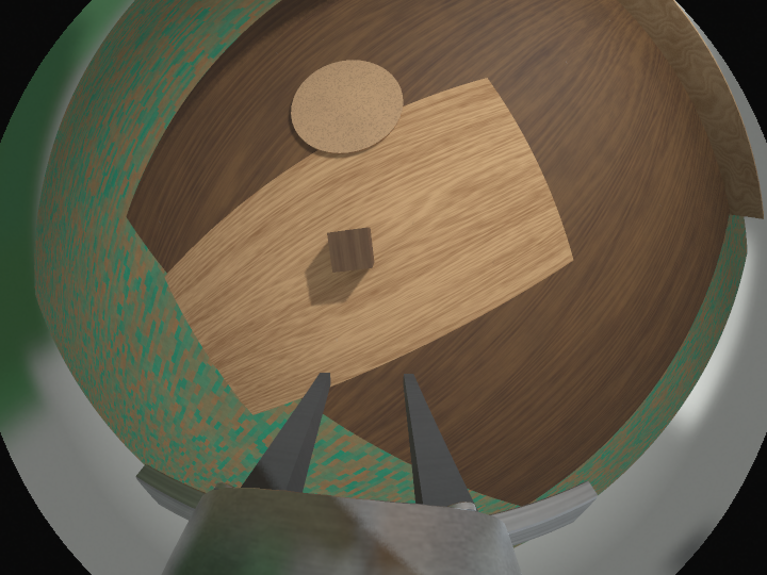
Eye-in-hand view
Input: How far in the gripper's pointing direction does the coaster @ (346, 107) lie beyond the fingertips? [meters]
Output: ~0.132 m
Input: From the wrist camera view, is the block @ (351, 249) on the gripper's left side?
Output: yes
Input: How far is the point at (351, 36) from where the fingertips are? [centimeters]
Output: ~29.9 cm
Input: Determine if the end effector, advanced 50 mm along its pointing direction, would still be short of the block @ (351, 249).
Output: yes
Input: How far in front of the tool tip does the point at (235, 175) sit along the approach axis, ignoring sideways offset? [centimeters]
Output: ~13.9 cm
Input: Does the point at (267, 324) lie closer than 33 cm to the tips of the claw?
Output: yes
